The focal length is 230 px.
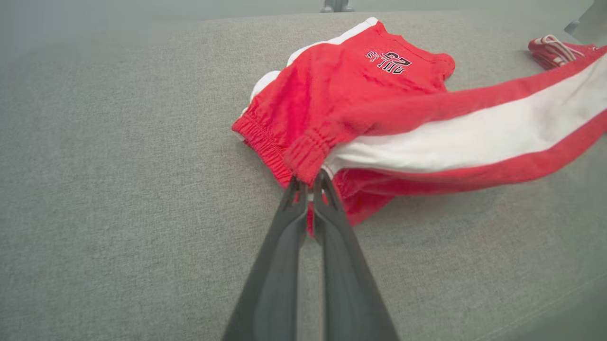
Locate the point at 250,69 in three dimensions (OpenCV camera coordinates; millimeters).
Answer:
(-66, -117, 289)

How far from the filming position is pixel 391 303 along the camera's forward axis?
184mm

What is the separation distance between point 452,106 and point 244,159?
0.172m

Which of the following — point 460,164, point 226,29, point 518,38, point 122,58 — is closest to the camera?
point 460,164

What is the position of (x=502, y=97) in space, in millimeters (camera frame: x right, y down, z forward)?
(122, -40, 137)

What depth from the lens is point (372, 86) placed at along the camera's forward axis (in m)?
0.275

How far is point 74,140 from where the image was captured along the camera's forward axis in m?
0.223

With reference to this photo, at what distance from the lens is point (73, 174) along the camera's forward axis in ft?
0.673

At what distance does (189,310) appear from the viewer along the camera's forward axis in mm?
167

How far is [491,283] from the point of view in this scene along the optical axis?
0.199 m

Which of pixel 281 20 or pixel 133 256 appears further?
pixel 281 20

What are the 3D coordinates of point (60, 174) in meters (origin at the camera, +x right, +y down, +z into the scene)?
(-0.227, 0.011, 0.205)

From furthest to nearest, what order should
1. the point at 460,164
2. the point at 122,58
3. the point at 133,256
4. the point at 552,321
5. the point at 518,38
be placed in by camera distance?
the point at 518,38 → the point at 122,58 → the point at 552,321 → the point at 133,256 → the point at 460,164

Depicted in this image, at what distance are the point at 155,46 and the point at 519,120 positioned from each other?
1.303 feet

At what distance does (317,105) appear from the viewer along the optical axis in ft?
0.766

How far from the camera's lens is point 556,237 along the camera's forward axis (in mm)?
222

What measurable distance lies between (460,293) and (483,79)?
285 millimetres

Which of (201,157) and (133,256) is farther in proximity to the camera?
(201,157)

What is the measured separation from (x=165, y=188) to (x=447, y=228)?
25.9 centimetres

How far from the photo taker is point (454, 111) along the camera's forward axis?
0.123 m

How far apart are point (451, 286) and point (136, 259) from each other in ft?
0.858

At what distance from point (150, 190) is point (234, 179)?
0.075m

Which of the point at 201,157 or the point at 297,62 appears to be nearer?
the point at 201,157
